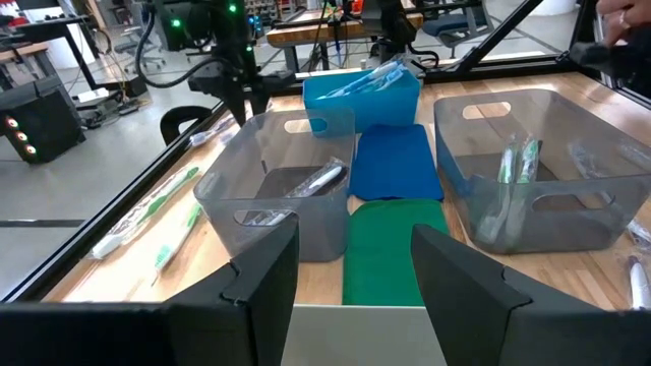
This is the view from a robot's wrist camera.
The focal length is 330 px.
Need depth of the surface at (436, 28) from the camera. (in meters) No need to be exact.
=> 2.40 meters
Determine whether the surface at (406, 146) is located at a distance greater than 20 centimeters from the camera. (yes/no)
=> yes
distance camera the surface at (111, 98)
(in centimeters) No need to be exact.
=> 359 centimeters
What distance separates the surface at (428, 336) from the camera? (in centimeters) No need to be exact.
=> 17 centimeters
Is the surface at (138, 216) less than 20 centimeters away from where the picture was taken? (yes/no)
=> no
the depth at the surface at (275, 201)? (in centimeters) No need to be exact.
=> 27 centimeters
